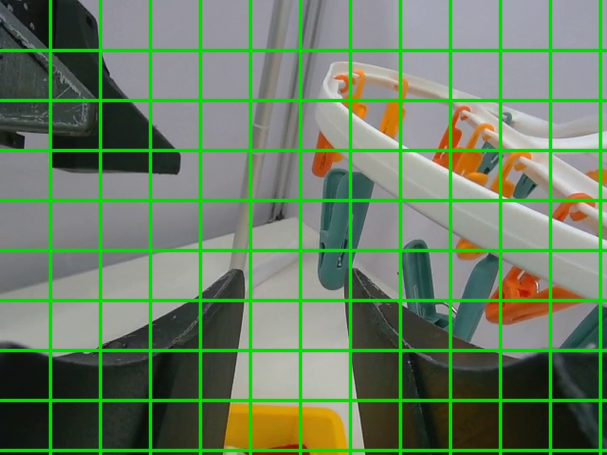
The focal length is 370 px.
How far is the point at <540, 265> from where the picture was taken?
It's about 0.101 metres away.
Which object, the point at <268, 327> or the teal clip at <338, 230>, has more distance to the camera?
The point at <268, 327> lies farther out.
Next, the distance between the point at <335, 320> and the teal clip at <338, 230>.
That's roughly 0.471 metres.
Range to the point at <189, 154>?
I'd estimate 0.688 metres.
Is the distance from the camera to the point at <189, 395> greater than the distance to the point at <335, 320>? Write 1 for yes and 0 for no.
0
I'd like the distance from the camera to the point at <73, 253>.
Maybe 0.636 metres.
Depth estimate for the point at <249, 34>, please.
I'd estimate 0.645 metres.
